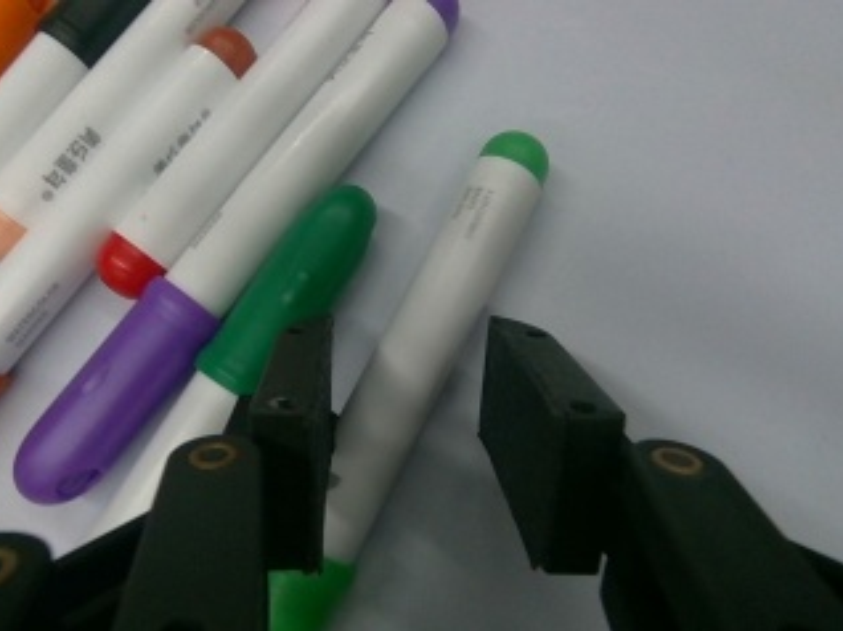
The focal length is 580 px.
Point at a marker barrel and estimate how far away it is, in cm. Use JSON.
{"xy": [41, 171], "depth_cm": 12.2}
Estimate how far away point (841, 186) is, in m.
0.123
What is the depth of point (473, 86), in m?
0.134
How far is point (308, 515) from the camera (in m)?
0.070
